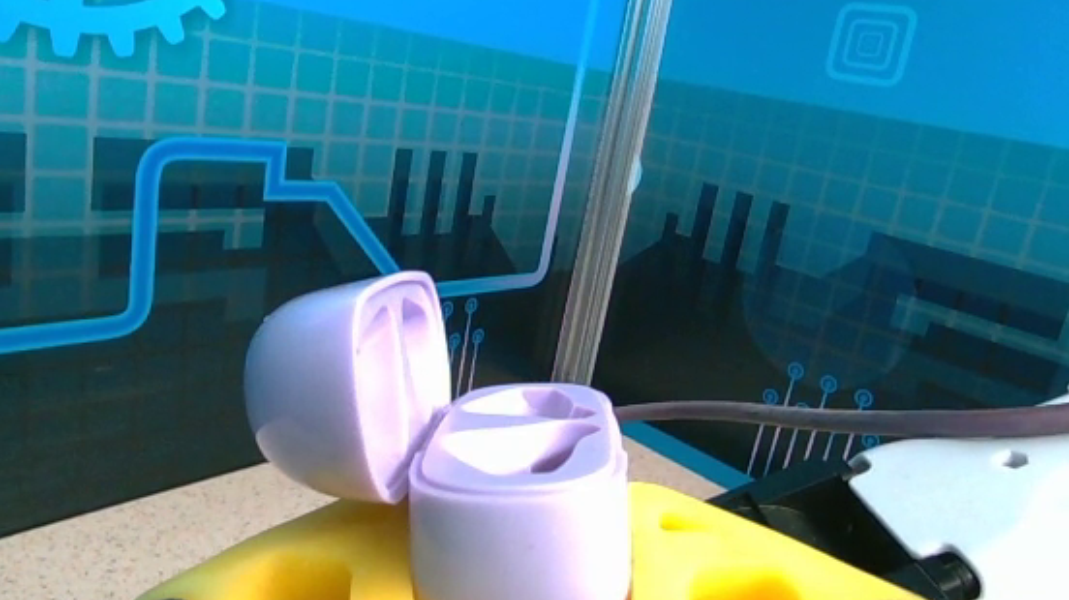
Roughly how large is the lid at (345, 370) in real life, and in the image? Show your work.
True size ≈ 2.1 cm
Endpoints: (334, 288), (364, 501)
Apparent size = √((364 − 334)² + (501 − 288)²) = 215 px
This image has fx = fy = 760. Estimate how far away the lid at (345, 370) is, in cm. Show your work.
Depth = focal length × true size ÷ apparent size = 760 × 2.1 ÷ 215 = 7.4 cm
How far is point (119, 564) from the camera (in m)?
0.530
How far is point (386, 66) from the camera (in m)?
0.673
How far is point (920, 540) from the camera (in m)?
0.175
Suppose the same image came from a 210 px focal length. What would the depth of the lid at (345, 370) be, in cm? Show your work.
Depth = focal length × true size ÷ apparent size = 210 × 2.1 ÷ 215 = 2.1 cm
